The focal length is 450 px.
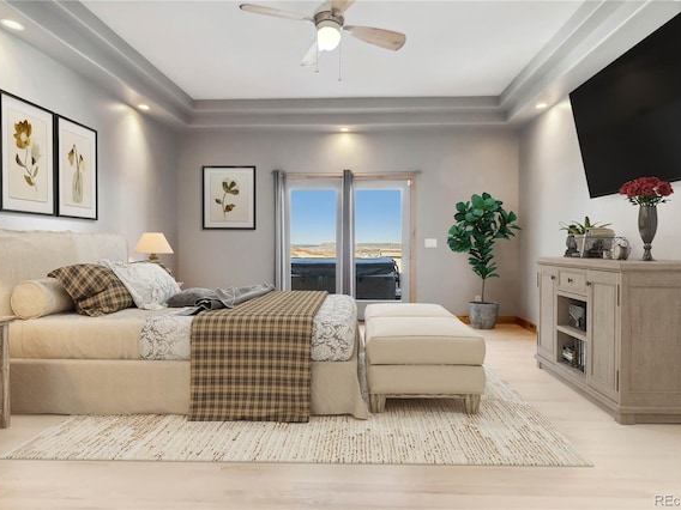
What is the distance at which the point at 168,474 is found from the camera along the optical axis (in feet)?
6.80

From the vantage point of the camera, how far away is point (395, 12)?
11.5ft

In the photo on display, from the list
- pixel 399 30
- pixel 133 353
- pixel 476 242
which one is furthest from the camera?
pixel 476 242

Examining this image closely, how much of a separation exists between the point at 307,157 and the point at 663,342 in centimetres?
464

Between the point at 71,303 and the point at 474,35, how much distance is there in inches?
150

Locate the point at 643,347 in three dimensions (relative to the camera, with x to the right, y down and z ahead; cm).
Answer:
(177, 54, 261)

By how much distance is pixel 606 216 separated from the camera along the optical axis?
3.87m

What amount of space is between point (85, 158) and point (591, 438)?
4411mm

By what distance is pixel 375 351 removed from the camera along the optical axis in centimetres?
273

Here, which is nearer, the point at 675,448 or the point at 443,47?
the point at 675,448

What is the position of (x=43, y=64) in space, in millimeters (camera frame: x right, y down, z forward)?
(-2318, -1495, 3560)

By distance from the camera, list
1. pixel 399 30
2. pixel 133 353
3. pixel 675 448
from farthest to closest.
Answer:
pixel 399 30
pixel 133 353
pixel 675 448

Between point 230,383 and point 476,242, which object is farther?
point 476,242

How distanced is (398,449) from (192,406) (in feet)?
4.12

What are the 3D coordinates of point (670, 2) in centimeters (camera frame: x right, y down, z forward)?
(204, -156, 275)

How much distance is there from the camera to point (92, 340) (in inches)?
110

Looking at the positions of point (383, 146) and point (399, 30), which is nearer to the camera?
point (399, 30)

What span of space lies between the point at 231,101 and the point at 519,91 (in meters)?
3.41

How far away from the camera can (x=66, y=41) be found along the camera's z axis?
3.40 meters

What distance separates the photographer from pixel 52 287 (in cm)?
303

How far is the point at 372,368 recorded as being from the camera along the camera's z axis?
275 centimetres

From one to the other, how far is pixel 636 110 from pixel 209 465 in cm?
353

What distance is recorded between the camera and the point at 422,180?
20.0ft
